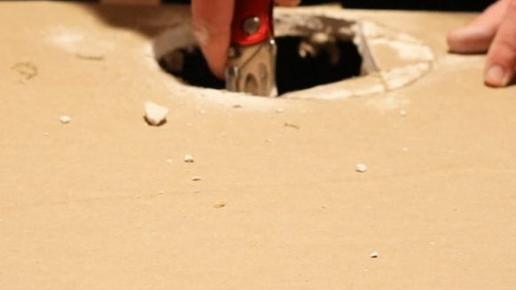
What distance separates the hole cut in drywall at (315, 57) from the camera?
Answer: Somewhere near 43.9 in.
The red-handled cutting tool — depth?
Answer: The red-handled cutting tool sits about 39.5 in away.
How long is the hole cut in drywall at (315, 57)?
Answer: It's 7.0 in long.
